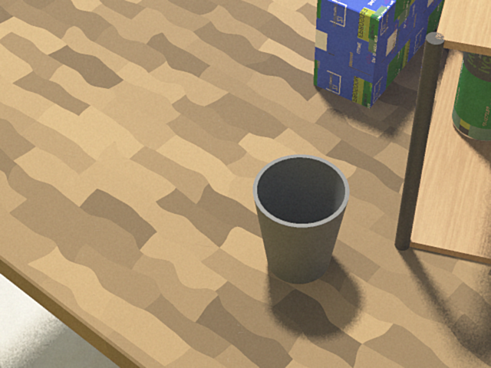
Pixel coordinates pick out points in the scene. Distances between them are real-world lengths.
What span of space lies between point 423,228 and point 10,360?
929mm

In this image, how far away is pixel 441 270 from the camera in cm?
79.9

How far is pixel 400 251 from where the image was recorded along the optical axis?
0.811m

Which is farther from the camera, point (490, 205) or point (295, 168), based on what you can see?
point (490, 205)

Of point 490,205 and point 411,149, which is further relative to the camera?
point 490,205

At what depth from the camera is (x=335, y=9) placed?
2.822 ft

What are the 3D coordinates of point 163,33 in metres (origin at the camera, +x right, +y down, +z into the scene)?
(-0.079, -0.145, 0.989)

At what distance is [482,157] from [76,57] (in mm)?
385

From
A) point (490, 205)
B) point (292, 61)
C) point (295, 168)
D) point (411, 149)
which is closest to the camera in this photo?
point (411, 149)

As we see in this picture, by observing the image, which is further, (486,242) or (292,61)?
(292,61)

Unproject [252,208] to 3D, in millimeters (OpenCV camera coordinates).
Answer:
(5, 20, 843)

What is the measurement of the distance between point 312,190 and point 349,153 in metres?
0.107

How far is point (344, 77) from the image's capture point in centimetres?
90.9

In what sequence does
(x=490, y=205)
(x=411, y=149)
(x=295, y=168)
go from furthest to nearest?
(x=490, y=205)
(x=295, y=168)
(x=411, y=149)

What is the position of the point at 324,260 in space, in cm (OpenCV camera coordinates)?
(5.9, 5.7, 77.5)

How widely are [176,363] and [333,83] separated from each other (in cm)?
31.0

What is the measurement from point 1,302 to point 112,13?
0.765 metres

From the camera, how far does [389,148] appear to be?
34.84 inches

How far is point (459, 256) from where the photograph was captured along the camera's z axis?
31.73 inches

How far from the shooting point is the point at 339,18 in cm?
86.5

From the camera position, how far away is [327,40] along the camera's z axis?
88.9 centimetres

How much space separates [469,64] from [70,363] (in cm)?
93.2

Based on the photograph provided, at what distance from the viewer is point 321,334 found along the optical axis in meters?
0.761
